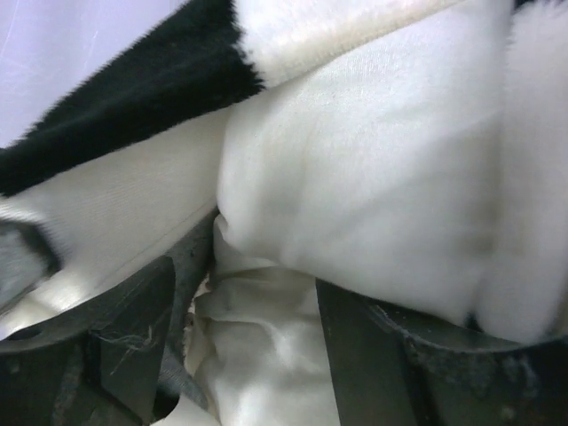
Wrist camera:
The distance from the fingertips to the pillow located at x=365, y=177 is 7 centimeters.
